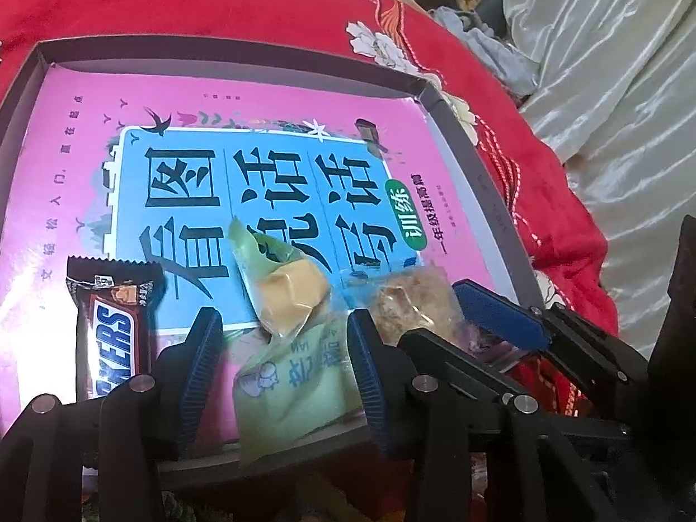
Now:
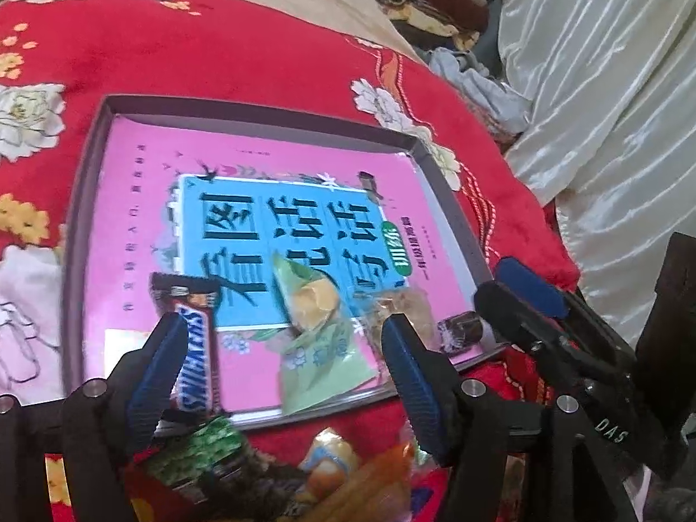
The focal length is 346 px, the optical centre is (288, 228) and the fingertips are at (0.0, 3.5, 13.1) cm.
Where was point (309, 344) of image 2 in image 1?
[282, 356]
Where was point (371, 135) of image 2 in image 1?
[371, 75]
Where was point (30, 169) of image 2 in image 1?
out of view
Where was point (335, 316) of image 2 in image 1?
[321, 312]
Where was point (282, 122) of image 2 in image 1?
[257, 60]
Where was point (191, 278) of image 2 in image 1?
[119, 264]
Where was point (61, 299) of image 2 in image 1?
out of view
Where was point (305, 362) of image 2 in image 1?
[277, 382]
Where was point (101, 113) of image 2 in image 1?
[30, 62]
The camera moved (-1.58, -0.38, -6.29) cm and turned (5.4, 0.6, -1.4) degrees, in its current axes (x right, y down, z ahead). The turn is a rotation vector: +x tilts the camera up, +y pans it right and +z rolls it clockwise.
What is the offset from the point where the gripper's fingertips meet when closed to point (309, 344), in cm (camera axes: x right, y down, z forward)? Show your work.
In image 1: (282, 356)
Lens distortion: small
With the camera's turn undone = (282, 356) rotated by (-5.4, -0.6, 1.4) degrees = (274, 394)
Disparity in y = 394 - 344 = 50 px
Pixels from centre = 394 - 228 = 166 px
Depth = (focal length * move down - pixels from centre * move ahead) / disparity = (346 * (-0.38) - 166 * (-6.29)) / 50 = (-131.48 - (-1044.14)) / 50 = 912.66 / 50 = 18.3 cm
Right of the camera: about 1.2 cm
Down from the camera: about 6.4 cm
Offset = (right, down, depth) - fingertips = (1.2, 6.4, 18.3) - (0.0, 3.5, 13.1) = (1.2, 2.9, 5.2) cm
Between the fingers? no
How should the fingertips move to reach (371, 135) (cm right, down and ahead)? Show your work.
In image 1: (371, 75)
Lens distortion: too large to triangulate
Depth by eye: about 32.1 cm
Right of the camera: about 8.1 cm
Down from the camera: about -9.1 cm
Offset = (right, down, depth) - fingertips = (8.1, -9.1, 32.1) - (0.0, 3.5, 13.1) = (8.1, -12.6, 19.0) cm
Between the fingers? no
